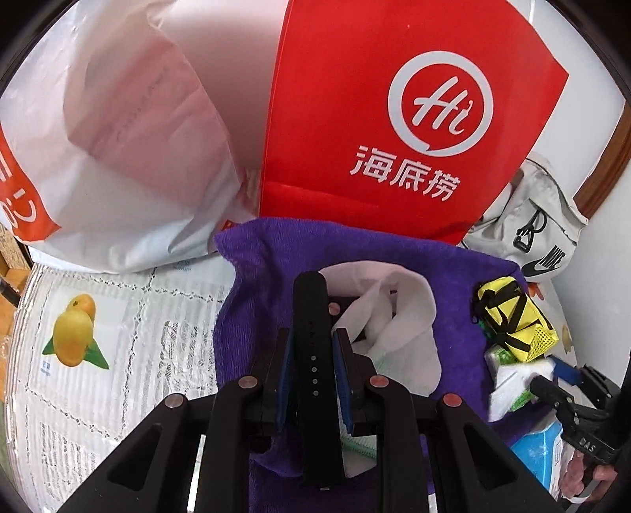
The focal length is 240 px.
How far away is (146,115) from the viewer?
7.6 centimetres

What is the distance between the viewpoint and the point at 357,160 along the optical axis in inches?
6.37

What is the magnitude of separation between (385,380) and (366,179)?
5.87 inches

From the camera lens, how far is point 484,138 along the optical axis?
13.0 cm

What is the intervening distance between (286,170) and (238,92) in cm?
11.3

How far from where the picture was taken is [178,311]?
0.161 meters

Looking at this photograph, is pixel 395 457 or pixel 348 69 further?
pixel 348 69

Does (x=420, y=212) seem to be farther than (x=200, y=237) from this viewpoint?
Yes

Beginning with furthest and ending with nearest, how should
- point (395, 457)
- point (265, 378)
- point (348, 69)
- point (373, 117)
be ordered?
1. point (373, 117)
2. point (348, 69)
3. point (265, 378)
4. point (395, 457)

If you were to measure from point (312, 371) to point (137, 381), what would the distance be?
12.8cm

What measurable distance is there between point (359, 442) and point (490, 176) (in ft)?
0.751

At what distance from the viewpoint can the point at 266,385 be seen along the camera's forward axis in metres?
0.075

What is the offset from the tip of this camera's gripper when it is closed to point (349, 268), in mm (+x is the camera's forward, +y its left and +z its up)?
(18, -24, 38)

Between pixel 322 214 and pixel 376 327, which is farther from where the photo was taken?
pixel 322 214

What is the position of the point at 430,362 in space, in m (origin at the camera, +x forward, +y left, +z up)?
(0.141, -0.080, -0.059)

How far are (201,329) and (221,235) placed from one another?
6.9cm

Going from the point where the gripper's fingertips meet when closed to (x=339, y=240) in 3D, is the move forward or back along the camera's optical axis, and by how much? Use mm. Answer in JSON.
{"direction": "forward", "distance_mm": 59}

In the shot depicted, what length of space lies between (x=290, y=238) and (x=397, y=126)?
113 mm

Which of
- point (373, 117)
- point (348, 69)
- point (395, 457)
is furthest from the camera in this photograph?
point (373, 117)

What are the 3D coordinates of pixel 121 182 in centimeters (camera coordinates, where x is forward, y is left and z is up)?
(8.4, 9.2, 4.5)

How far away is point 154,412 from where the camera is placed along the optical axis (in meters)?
0.056

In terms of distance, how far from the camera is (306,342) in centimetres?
11.2

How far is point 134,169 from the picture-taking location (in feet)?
0.285

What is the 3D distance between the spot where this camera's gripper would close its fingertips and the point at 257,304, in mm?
38

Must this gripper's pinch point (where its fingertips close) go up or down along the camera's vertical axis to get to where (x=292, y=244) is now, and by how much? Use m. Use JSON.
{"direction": "up", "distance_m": 0.057}

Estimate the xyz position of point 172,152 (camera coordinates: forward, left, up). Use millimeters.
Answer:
(106, 77, 67)

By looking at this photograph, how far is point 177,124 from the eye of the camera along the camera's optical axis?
3.91 inches
